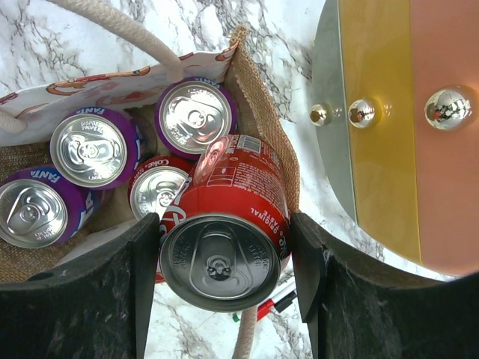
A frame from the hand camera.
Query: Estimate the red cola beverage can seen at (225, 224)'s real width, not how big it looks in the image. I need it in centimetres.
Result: 5.8 cm.
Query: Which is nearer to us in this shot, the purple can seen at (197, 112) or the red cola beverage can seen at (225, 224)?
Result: The red cola beverage can.
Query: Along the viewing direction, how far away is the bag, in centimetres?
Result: 20.1 cm.
